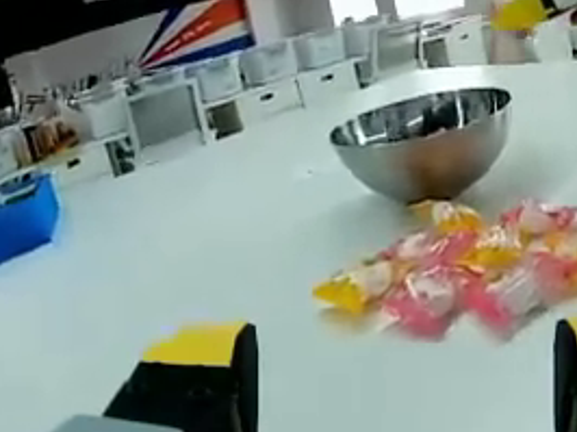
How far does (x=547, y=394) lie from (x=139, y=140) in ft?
8.038

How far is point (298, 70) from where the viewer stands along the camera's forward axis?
2.684 meters

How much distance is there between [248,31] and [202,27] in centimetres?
63.4

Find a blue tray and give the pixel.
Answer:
[9,222]

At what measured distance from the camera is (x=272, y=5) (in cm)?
574.6

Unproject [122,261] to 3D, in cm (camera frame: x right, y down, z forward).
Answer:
(-22.0, 6.8, 57.7)

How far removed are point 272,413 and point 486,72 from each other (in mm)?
1048

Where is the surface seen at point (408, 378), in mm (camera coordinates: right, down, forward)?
(65, 99, 254)

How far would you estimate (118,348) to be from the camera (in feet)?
1.253

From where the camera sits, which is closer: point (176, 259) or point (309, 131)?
point (176, 259)

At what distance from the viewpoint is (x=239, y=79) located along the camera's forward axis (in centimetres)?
255.5

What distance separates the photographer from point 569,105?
0.604 meters

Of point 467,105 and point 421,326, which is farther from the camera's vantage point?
point 467,105

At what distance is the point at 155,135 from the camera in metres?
2.429

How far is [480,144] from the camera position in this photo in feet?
1.259

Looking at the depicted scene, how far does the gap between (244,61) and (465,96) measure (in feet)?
7.462

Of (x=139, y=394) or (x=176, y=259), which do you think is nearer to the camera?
(x=139, y=394)

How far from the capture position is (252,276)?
17.40 inches
